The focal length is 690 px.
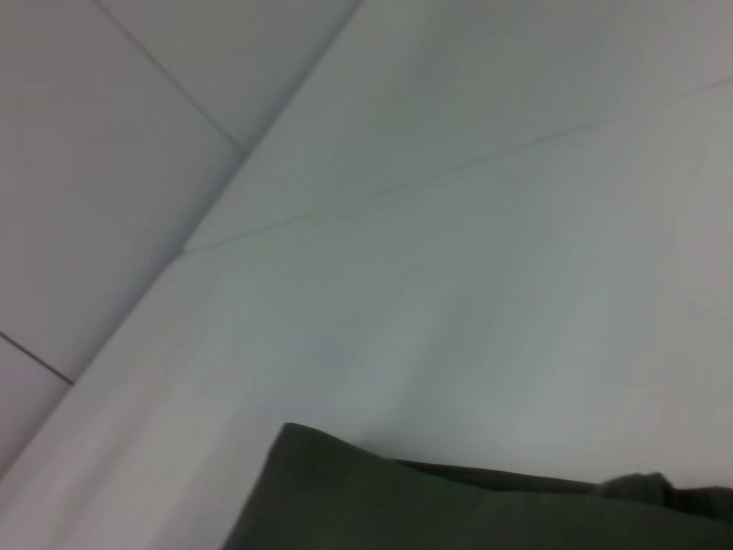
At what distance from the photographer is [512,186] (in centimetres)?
46.6

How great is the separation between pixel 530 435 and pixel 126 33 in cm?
80.0

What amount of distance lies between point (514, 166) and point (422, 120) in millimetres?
195

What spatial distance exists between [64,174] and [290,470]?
0.66 metres

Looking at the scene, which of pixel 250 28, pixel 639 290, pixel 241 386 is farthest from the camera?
pixel 250 28

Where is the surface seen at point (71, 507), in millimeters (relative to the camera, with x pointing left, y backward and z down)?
(251, -585, 191)

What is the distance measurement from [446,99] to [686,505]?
1.604 ft

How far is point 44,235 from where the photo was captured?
82.4 cm

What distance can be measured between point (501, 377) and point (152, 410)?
37.5 cm

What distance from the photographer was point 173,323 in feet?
2.41

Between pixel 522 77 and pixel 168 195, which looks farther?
pixel 168 195

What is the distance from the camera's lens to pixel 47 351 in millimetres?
824

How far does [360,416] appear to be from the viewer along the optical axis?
40.1 cm

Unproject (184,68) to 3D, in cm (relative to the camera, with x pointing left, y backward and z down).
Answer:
(25.5, -95.0, -28.6)

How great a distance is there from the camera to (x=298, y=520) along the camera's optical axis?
286mm

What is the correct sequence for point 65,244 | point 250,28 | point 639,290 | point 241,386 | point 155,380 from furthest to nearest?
1. point 250,28
2. point 65,244
3. point 155,380
4. point 241,386
5. point 639,290

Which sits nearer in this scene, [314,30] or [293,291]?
[293,291]

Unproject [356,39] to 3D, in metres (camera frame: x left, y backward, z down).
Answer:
(0.024, -1.036, -0.355)

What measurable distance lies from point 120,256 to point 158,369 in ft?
0.87

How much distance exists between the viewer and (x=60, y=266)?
2.740ft

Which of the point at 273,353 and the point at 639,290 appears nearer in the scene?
the point at 639,290

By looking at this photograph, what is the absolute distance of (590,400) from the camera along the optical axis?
0.30m

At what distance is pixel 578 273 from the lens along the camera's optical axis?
14.21 inches
